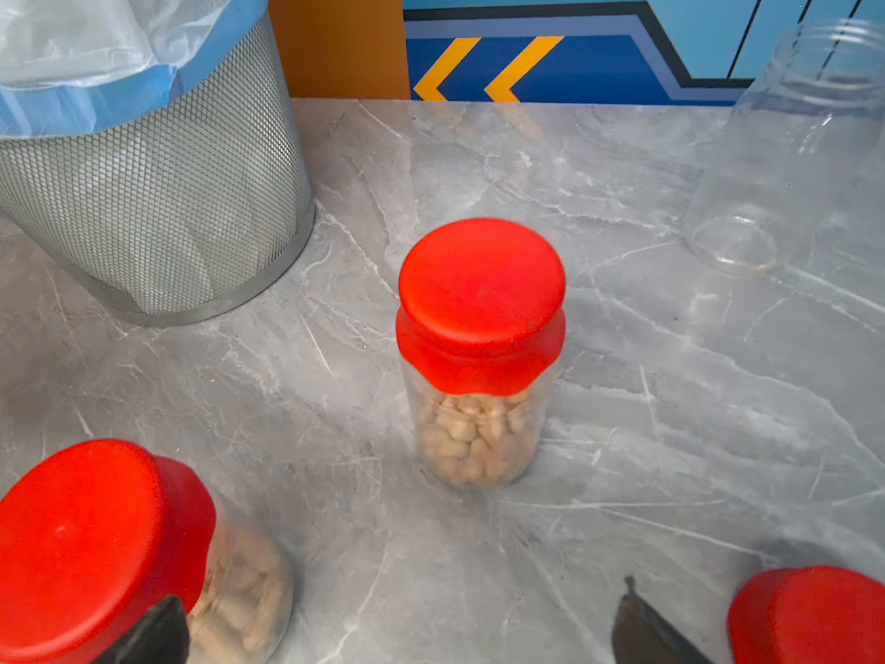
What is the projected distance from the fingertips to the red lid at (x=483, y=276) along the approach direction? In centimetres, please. 10.9 cm
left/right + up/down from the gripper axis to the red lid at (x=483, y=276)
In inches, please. 1.2 in right and 1.4 in up
